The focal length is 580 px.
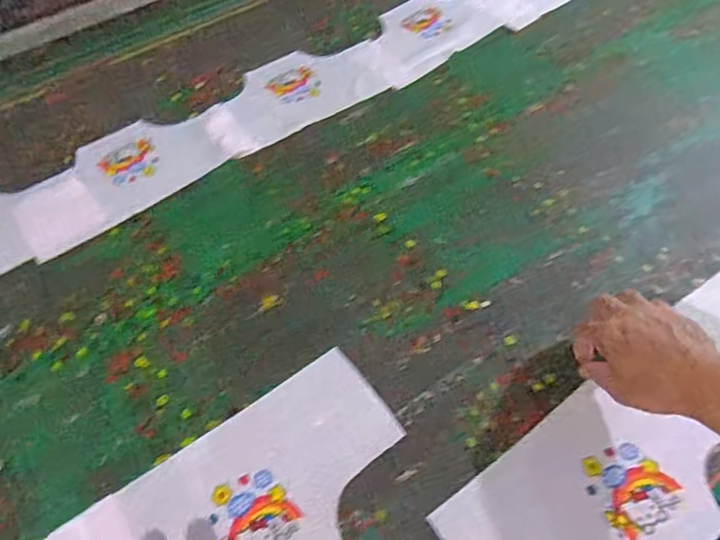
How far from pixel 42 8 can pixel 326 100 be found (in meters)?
0.945

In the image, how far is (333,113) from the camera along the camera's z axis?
0.844m

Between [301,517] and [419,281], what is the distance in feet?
0.958

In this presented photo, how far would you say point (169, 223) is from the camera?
73.6 centimetres

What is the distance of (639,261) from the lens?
2.272ft

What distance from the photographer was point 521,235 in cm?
72.5

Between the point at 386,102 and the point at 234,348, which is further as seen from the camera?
the point at 386,102

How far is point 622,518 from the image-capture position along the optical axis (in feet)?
1.744

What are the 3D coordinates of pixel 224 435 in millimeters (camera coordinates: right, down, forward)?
(-136, 165, 573)

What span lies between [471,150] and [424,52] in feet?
0.726

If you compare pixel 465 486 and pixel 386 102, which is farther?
pixel 386 102

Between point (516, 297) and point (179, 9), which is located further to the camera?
point (179, 9)

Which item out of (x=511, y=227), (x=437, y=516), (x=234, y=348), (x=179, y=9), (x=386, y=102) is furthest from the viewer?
(x=179, y=9)

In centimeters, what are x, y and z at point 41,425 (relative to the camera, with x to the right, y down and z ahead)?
(-32.6, 16.0, 58.4)

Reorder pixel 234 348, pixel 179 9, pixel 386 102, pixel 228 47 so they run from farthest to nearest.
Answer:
pixel 179 9
pixel 228 47
pixel 386 102
pixel 234 348

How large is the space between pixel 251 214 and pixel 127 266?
0.165 metres

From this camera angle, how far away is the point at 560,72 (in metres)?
0.915

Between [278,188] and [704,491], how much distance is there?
575mm

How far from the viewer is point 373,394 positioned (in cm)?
59.9

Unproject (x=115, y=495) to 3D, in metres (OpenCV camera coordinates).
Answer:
(-0.233, 0.215, 0.544)

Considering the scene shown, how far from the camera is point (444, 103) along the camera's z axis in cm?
86.9

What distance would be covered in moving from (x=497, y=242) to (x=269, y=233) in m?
0.285

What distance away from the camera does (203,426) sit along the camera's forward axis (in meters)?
0.584
